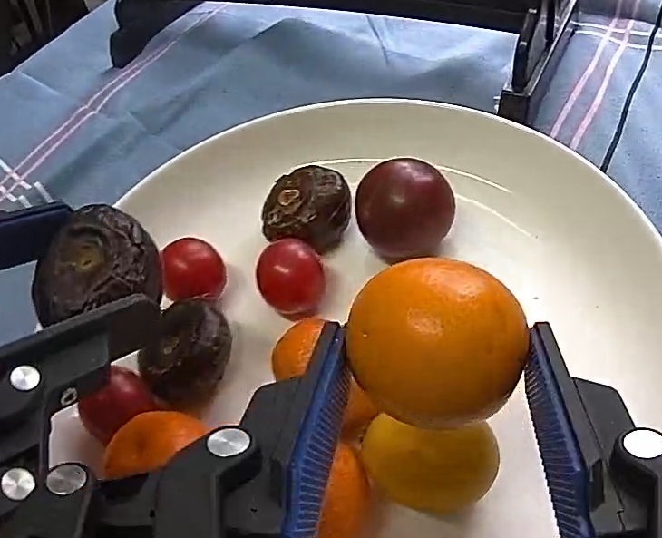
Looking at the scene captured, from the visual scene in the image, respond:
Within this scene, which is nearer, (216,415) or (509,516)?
(509,516)

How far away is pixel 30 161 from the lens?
0.359 m

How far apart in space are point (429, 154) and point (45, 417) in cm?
20.4

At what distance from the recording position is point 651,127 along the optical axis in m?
0.270

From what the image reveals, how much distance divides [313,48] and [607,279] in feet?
0.882

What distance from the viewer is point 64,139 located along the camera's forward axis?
0.368m

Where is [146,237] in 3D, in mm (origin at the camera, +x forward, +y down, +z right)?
(165, -8, -57)

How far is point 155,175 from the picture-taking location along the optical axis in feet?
0.863

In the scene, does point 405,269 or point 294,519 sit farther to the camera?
point 405,269

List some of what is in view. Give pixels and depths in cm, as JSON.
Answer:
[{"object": "orange", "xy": [435, 342], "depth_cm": 10.5}]

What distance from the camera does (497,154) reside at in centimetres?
24.2

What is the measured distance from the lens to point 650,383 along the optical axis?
0.537 feet

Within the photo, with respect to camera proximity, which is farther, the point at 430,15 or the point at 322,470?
the point at 430,15

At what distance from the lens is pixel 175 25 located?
459 millimetres

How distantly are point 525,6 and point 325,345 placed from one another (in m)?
0.270

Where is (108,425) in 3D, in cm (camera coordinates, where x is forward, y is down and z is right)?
(19.0, 5.8, -8.4)

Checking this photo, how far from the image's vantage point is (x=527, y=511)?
0.162 m

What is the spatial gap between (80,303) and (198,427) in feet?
0.180
